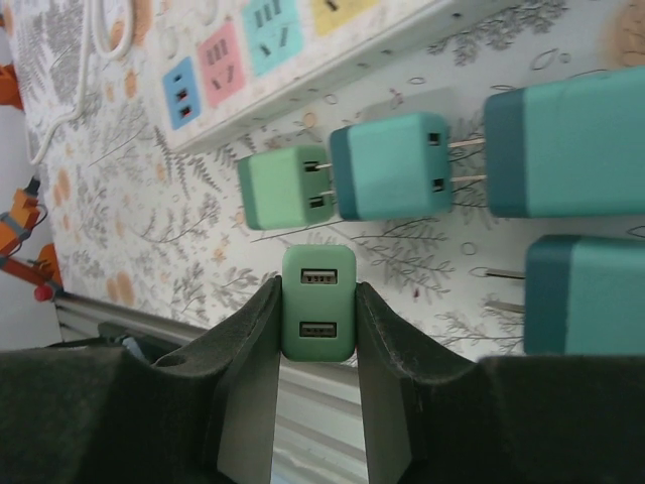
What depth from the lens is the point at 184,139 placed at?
24.1cm

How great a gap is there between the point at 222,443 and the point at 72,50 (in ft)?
1.58

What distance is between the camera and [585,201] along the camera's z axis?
0.12 m

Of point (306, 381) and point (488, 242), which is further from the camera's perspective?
point (306, 381)

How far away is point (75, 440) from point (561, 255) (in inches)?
5.15

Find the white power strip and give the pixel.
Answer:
(302, 73)

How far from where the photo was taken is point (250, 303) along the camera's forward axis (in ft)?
0.38

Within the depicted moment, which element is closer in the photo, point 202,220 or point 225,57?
point 225,57

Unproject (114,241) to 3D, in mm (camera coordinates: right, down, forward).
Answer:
(-225, 1, 422)

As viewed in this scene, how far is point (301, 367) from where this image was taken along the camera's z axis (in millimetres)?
257

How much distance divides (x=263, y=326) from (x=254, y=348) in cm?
1.2

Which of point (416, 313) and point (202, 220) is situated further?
point (202, 220)

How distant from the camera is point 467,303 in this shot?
17.3 centimetres

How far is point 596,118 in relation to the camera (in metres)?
0.11

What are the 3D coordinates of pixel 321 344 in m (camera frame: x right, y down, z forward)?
(-0.001, 0.035, 0.133)

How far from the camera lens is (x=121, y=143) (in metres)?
0.37

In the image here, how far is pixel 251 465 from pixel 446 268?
123 millimetres

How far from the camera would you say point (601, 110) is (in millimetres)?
109
